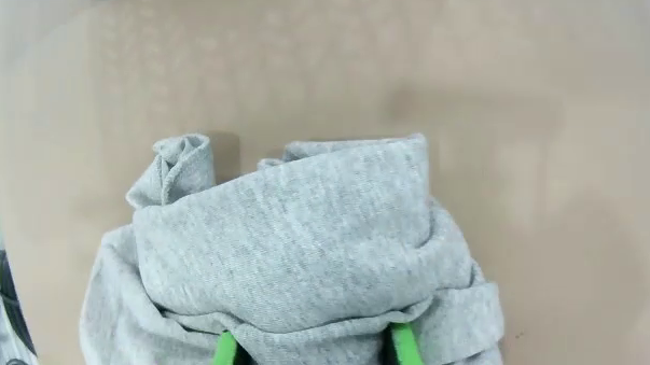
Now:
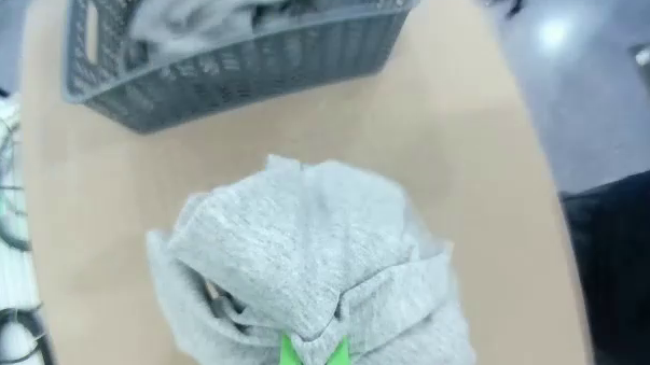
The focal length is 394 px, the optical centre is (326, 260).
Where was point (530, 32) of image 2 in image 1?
out of view
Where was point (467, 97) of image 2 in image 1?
out of view
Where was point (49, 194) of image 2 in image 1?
[7, 104]
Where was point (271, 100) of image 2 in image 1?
out of view
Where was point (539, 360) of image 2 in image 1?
out of view
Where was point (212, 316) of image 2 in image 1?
moved
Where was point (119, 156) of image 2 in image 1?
[76, 33]
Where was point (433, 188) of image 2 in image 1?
[633, 69]
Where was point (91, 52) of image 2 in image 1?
out of view
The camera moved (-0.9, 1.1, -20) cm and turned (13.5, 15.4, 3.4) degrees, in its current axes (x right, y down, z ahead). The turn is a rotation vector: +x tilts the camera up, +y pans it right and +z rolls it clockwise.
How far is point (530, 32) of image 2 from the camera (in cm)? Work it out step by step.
Match in image 1: out of view, so can't triangulate
Estimated depth ≈ 125.3 cm
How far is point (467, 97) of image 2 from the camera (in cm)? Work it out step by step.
Match in image 1: out of view, so can't triangulate
Estimated depth ≈ 37.7 cm
